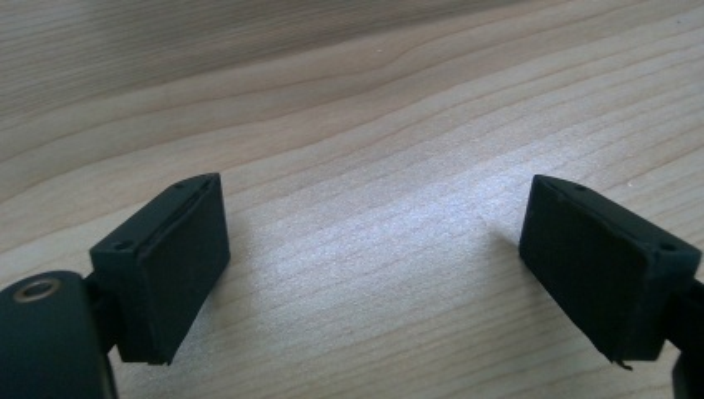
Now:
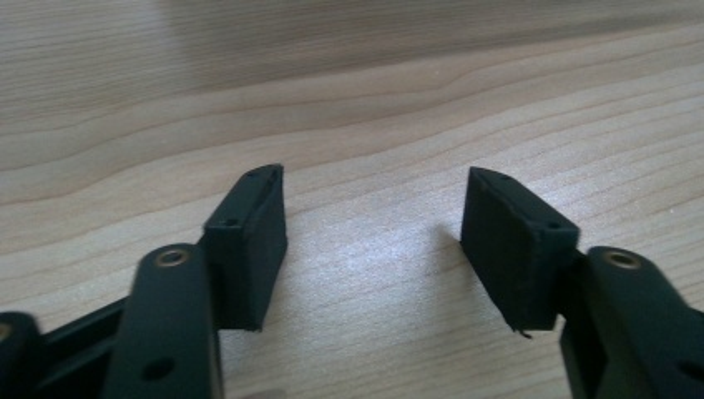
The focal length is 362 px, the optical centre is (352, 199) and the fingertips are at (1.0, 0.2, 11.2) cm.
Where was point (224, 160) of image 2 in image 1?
[147, 165]
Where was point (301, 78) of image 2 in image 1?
[231, 69]
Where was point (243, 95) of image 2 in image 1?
[167, 92]
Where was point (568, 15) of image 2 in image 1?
out of view
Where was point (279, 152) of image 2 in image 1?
[206, 151]
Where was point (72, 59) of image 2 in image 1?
out of view
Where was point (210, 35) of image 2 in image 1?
[134, 28]
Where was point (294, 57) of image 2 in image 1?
[224, 45]
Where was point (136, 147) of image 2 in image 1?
[53, 157]
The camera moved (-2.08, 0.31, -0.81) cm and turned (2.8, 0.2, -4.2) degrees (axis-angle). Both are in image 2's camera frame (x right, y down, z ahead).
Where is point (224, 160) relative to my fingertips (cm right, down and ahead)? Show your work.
Same point in image 1: (147, 165)
Lens distortion: small
Without the rotation = (147, 165) rotated by (-2.8, -0.2, 4.2) degrees = (149, 168)
Shift in x = 149 - 224 = -75 px
Pixels from centre = 149 - 352 = -203 px
Depth = (focal length × move right - pixels from centre × move ahead) / shift = (362 × (-2.08) - (-203) × (-0.81)) / (-75) = (-752.96 - 164.43) / (-75) = -917.39 / (-75) = 12.2 cm
Right of the camera = (x - centre x) × depth / focal length = (224 - 352) × 12.2 / 362 = -4.3 cm
Down from the camera = (y - centre y) × depth / focal length = (160 - 199) × 12.2 / 362 = -1.3 cm
From the fingertips = (right, down, depth) - fingertips = (-4.3, -1.3, 12.2) - (1.0, 0.2, 11.2) = (-5.3, -1.5, 1.0) cm
Would closing now pinch that exact spot? no
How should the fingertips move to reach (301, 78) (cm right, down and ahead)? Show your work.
Same point in image 1: (231, 69)
Lens distortion: small
Without the rotation = (231, 69) rotated by (-2.8, -0.2, 4.2) degrees = (241, 80)
Shift in x = 241 - 301 = -60 px
Pixels from centre = 241 - 352 = -111 px
Depth = (focal length × move right - pixels from centre × move ahead) / shift = (362 × (-2.08) - (-111) × (-0.81)) / (-60) = (-752.96 - 89.91) / (-60) = -842.87 / (-60) = 14.0 cm
Right of the camera = (x - centre x) × depth / focal length = (301 - 352) × 14.0 / 362 = -2.0 cm
Down from the camera = (y - centre y) × depth / focal length = (78 - 199) × 14.0 / 362 = -4.7 cm
From the fingertips = (right, down, depth) - fingertips = (-2.0, -4.7, 14.0) - (1.0, 0.2, 11.2) = (-3.0, -4.9, 2.8) cm
Would closing now pinch that exact spot? no
